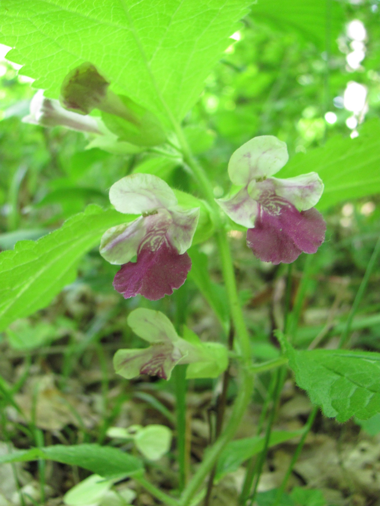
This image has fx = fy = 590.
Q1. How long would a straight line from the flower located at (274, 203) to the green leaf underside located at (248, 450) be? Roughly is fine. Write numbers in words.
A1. eighty-nine millimetres

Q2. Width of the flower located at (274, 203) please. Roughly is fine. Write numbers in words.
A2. twenty-seven millimetres

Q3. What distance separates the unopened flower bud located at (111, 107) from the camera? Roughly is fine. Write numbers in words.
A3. one hundred seventy-eight millimetres

